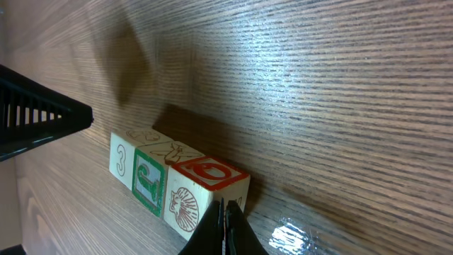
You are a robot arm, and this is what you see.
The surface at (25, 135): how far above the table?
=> 6.6 cm
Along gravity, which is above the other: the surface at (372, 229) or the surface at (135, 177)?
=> the surface at (135, 177)
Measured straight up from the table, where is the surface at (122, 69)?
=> 0.0 cm
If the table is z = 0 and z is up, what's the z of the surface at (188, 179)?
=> 3.1 cm
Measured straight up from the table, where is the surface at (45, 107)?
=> 5.0 cm
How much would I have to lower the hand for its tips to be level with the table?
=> 2.7 cm
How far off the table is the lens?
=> 9.7 cm
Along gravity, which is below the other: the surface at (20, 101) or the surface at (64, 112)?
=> the surface at (64, 112)
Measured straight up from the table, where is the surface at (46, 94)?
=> 5.0 cm
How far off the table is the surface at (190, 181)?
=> 3.1 cm
